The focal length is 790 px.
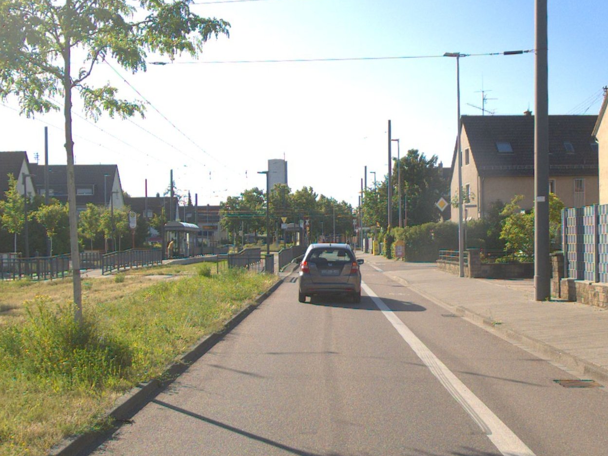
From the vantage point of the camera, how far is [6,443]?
537 centimetres

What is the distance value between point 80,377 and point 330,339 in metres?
5.68

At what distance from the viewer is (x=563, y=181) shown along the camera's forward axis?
56.8 metres

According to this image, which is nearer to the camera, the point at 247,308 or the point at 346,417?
the point at 346,417

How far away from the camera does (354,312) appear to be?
695 inches

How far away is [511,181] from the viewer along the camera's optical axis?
5675 cm

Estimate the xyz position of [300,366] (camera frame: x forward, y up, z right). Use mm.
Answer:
(9975, -1677, -41)

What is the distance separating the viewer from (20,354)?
927 centimetres

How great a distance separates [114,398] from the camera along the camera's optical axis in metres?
7.31

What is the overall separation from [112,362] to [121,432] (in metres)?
2.36

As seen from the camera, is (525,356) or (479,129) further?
(479,129)

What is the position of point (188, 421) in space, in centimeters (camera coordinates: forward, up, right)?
(688, -160, -100)

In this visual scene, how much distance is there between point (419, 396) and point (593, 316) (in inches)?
306

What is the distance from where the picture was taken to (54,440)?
5784 mm

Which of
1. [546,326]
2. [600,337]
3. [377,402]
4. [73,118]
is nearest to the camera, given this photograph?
[377,402]

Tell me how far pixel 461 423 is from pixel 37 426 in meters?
3.49

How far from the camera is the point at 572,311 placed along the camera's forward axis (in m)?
15.5

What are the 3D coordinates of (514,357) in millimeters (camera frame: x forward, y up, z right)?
(10790, -1713, 2931)

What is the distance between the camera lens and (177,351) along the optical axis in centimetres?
1017

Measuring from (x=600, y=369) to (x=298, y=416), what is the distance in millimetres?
4279

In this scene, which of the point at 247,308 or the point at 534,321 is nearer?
the point at 534,321

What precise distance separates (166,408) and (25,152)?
72925mm

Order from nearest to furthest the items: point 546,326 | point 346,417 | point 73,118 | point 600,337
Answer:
1. point 346,417
2. point 73,118
3. point 600,337
4. point 546,326
